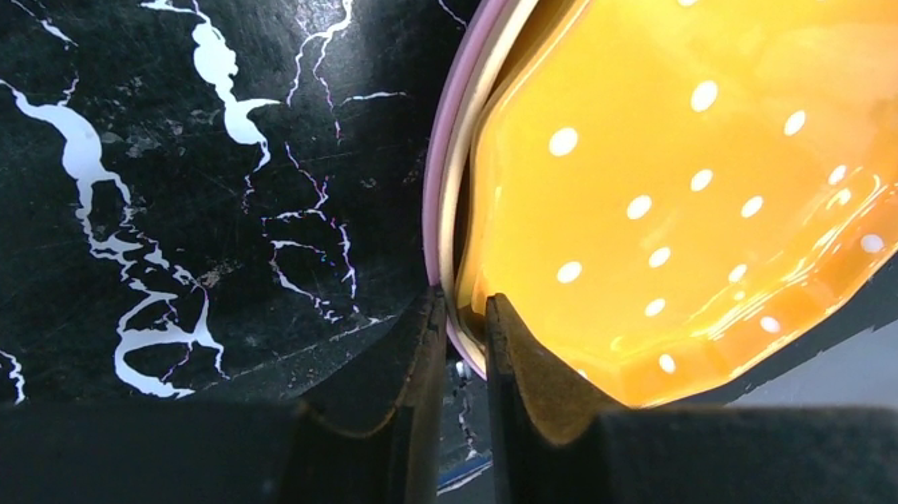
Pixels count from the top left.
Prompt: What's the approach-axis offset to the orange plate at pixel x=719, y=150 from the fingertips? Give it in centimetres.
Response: 4.4 centimetres

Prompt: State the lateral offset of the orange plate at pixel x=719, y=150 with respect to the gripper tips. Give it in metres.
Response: right by 0.074 metres

